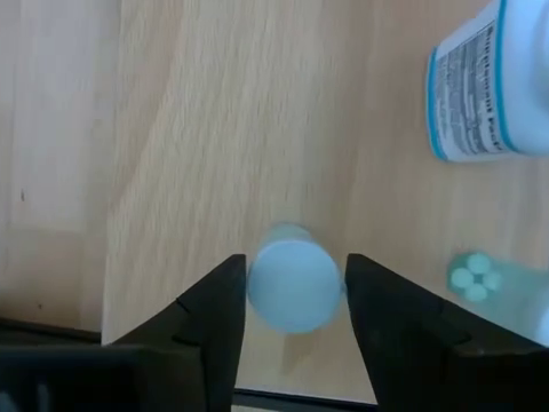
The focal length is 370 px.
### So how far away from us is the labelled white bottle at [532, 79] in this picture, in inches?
3.8 in

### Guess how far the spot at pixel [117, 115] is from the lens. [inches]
6.4 in

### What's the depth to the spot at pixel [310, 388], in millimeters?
169 mm

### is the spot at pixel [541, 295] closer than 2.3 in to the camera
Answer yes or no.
no

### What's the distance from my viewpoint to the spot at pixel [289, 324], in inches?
3.7 in

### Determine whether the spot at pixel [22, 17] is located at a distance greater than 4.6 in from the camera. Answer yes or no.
yes

